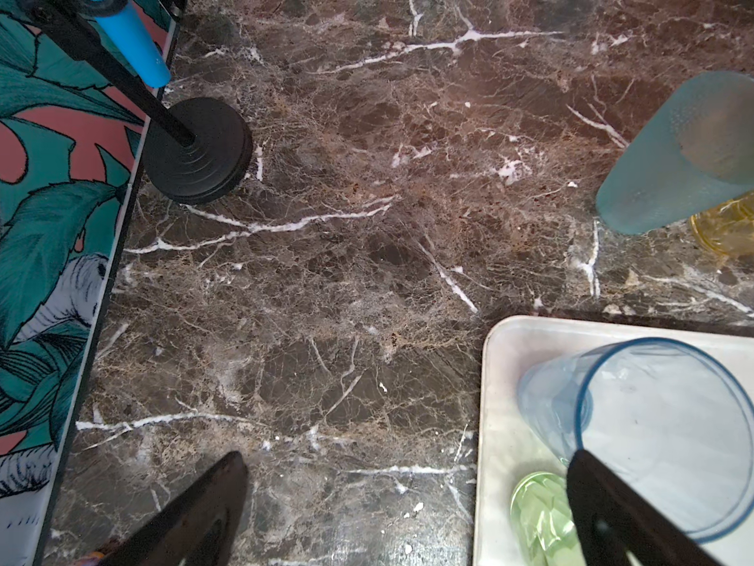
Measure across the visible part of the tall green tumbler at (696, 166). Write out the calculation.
True size ≈ 7.4 cm
Opposite edges: (665, 102), (716, 205)
Apparent size = √((716 − 665)² + (205 − 102)²) = 115 px
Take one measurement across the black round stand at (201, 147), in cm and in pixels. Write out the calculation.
True size ≈ 11.1 cm
Opposite edges: (149, 177), (245, 123)
Apparent size = √((245 − 149)² + (177 − 123)²) = 110 px
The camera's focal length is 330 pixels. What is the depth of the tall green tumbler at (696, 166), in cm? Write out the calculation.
Distance from the camera = focal length × true size ÷ apparent size = 330 × 7.4 ÷ 115 = 21.2 cm
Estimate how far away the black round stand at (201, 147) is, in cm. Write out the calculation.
Distance from the camera = focal length × true size ÷ apparent size = 330 × 11.1 ÷ 110 = 33.3 cm
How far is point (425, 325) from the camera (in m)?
0.307
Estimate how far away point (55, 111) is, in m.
0.322
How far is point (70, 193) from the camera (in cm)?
34.1
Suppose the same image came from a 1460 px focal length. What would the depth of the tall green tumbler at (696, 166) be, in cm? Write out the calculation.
Distance from the camera = focal length × true size ÷ apparent size = 1460 × 7.4 ÷ 115 = 93.9 cm
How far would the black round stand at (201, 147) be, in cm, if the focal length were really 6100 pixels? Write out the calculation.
Distance from the camera = focal length × true size ÷ apparent size = 6100 × 11.1 ÷ 110 = 615.5 cm
